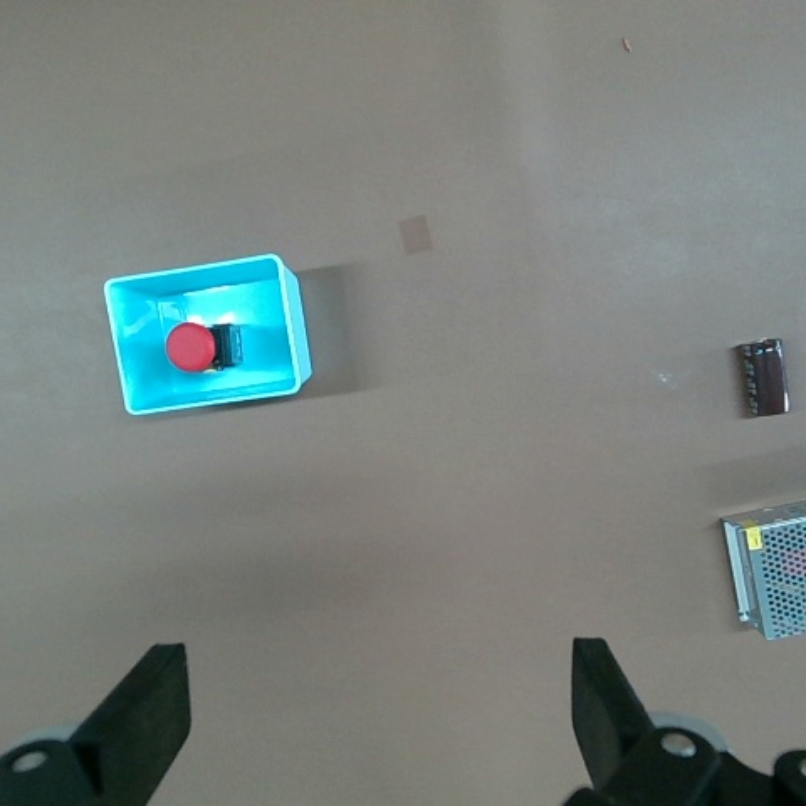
In the gripper's forward direction, the gap from the tips to the box at (291,319) measures 35.1cm.
Relative to the gripper, the box at (291,319) is on the left.
The TCP, moving up or down in the tool frame to center on the box at (291,319), needs to go 10.2cm up.
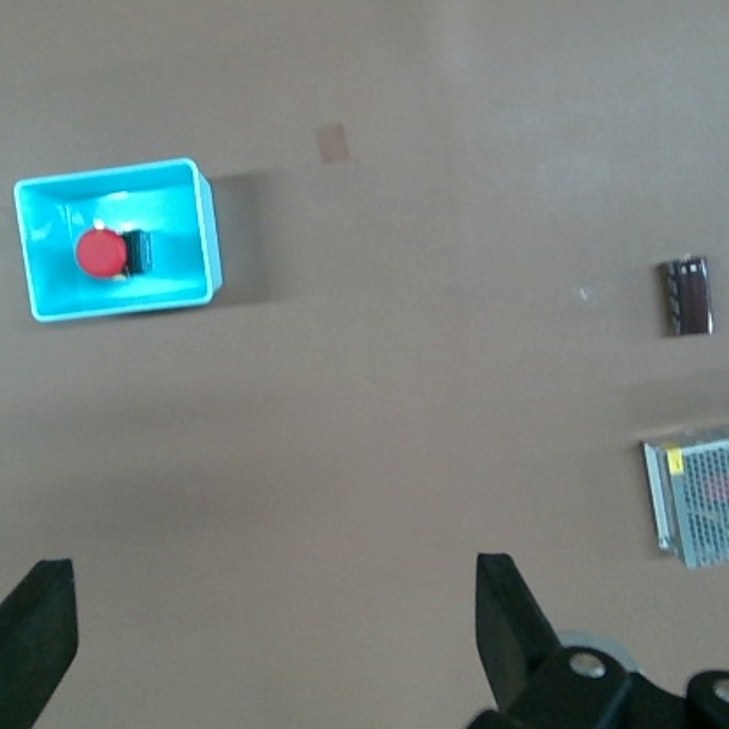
In the gripper's forward direction, the gap from the tips to the red button at (102,253) measures 35.0cm.
Relative to the gripper, the red button at (102,253) is on the left.
The TCP, moving up or down in the tool frame to center on the red button at (102,253), needs to go 7.9cm up.
